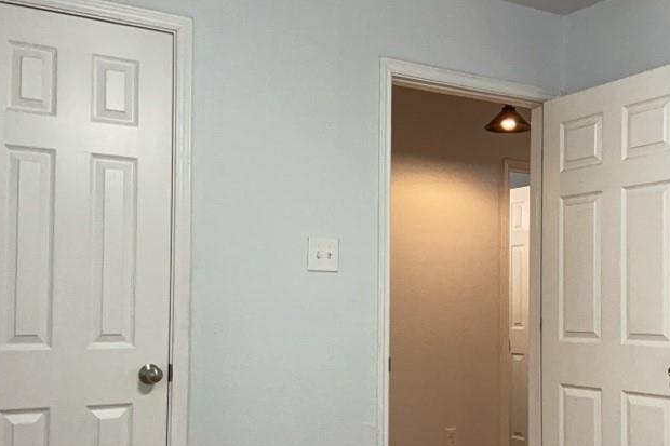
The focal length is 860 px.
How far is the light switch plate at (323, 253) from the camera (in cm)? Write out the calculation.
Endpoints: (323, 237), (323, 272)
Real size ≈ 13.0 cm
Size in the image = 272 − 237 = 35 px
Depth = focal length × real size ÷ size in the image = 860 × 13.0 ÷ 35 = 319.4 cm
